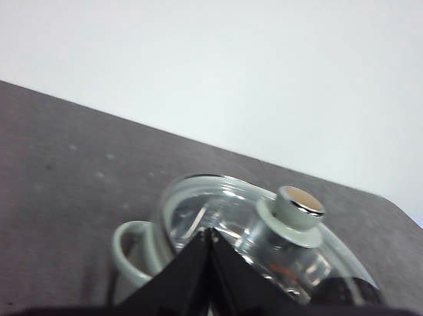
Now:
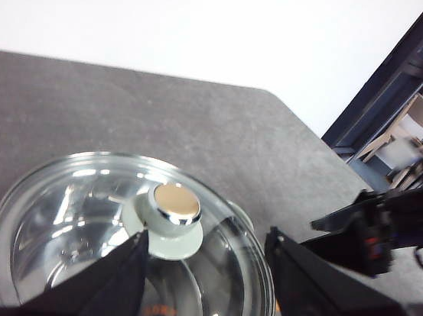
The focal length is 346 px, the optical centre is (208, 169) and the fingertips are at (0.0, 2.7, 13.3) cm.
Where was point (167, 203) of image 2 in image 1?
[296, 198]
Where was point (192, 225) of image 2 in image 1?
[314, 221]
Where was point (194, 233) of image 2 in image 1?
[314, 232]
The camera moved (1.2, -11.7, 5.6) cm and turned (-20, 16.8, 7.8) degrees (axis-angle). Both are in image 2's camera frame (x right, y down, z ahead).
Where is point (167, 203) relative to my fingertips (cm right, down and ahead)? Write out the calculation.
In image 1: (296, 198)
Lens distortion: small
With the camera's turn undone = (296, 198) rotated by (20, -16.8, -7.8) degrees = (188, 70)
Disparity in y = 70 - 203 = -133 px
Pixels from centre = 70 - 169 = -99 px
Depth = (focal length × move down - pixels from centre × move ahead) / disparity = (346 × (-11.7) - (-99) × 5.6) / (-133) = (-4048.2 - (-554.4)) / (-133) = -3493.8 / (-133) = 26.3 cm
Right of the camera = (x - centre x) × depth / focal length = (167 - 208) × 26.3 / 346 = -3.1 cm
Down from the camera = (y - centre y) × depth / focal length = (203 - 169) × 26.3 / 346 = 2.6 cm
From the fingertips = (right, down, depth) - fingertips = (-3.1, 2.6, 26.3) - (0.0, 2.7, 13.3) = (-3.1, -0.1, 13.0) cm
Would the fingertips close on that exact spot? no
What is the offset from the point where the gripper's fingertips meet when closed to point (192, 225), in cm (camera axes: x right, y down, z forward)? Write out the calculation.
In image 1: (314, 221)
Lens distortion: small
With the camera's turn undone = (314, 221) rotated by (20, -16.8, -7.8) degrees = (207, 91)
Disparity in y = 91 - 225 = -134 px
Pixels from centre = 91 - 169 = -78 px
Depth = (focal length × move down - pixels from centre × move ahead) / disparity = (346 × (-11.7) - (-78) × 5.6) / (-134) = (-4048.2 - (-436.8)) / (-134) = -3611.4 / (-134) = 27.0 cm
Right of the camera = (x - centre x) × depth / focal length = (192 - 208) × 27.0 / 346 = -1.2 cm
Down from the camera = (y - centre y) × depth / focal length = (225 - 169) × 27.0 / 346 = 4.4 cm
From the fingertips = (right, down, depth) - fingertips = (-1.2, 4.4, 27.0) - (0.0, 2.7, 13.3) = (-1.2, 1.7, 13.7) cm
Would the fingertips close on that exact spot? no
